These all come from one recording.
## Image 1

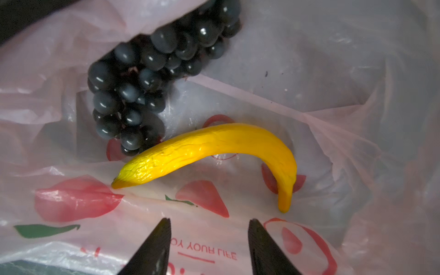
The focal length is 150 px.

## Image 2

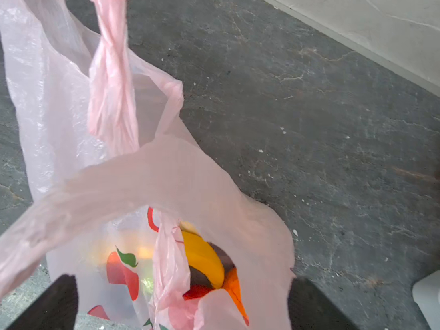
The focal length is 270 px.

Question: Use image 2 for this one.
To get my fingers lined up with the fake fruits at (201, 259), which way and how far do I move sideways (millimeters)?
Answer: Around 23 millimeters to the right.

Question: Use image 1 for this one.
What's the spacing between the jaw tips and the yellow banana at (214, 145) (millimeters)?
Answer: Distance is 64 millimeters.

